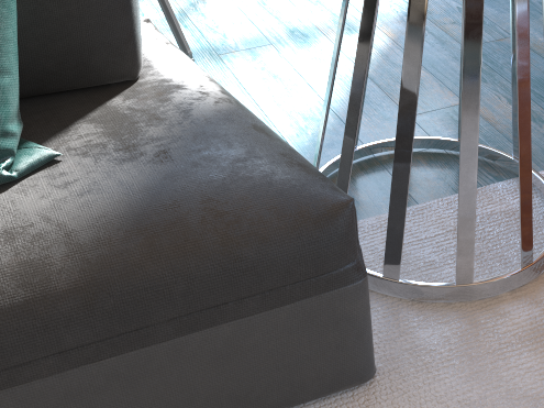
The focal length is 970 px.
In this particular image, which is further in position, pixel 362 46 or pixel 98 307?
pixel 362 46

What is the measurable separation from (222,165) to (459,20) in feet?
4.98

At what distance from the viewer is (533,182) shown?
2.11m

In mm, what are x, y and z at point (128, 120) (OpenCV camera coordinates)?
(-243, -142, 1655)

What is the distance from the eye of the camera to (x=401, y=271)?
1894 millimetres

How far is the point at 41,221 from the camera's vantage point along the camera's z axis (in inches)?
55.8

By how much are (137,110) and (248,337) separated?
46 centimetres

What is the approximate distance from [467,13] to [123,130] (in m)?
0.60

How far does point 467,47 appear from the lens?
160cm

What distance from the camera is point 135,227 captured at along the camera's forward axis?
1.42 meters

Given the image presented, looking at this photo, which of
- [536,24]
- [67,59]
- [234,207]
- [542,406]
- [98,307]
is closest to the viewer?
[98,307]

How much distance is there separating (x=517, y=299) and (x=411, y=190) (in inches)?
16.0

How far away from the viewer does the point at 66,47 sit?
1.71 meters

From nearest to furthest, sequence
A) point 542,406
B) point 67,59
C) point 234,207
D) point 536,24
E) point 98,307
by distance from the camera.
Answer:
point 98,307 < point 234,207 < point 542,406 < point 67,59 < point 536,24

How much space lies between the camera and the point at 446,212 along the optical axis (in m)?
2.04

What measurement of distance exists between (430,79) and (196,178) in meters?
1.20

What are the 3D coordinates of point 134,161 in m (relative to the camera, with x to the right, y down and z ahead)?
(-0.22, -0.07, 1.54)

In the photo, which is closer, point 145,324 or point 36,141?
point 145,324

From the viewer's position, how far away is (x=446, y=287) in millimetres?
1801

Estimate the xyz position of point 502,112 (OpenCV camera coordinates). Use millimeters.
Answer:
(571, -226, 2387)

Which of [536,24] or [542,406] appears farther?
[536,24]

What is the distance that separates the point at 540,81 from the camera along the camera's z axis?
2510mm

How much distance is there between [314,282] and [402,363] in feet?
0.99
